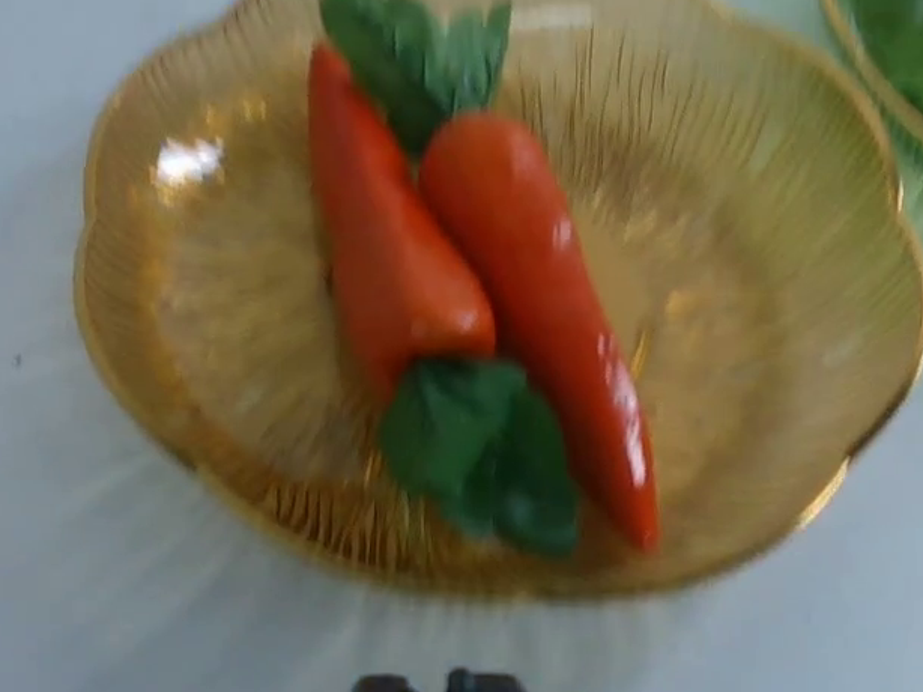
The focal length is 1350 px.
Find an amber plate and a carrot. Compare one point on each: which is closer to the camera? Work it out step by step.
Amber plate: at (708, 128), depth ≈ 39.9 cm
Carrot: at (489, 184), depth ≈ 32.2 cm
Depths: 32.2 < 39.9
Closer: carrot
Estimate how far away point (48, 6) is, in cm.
45.4
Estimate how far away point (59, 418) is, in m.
0.380
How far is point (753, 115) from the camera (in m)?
0.396
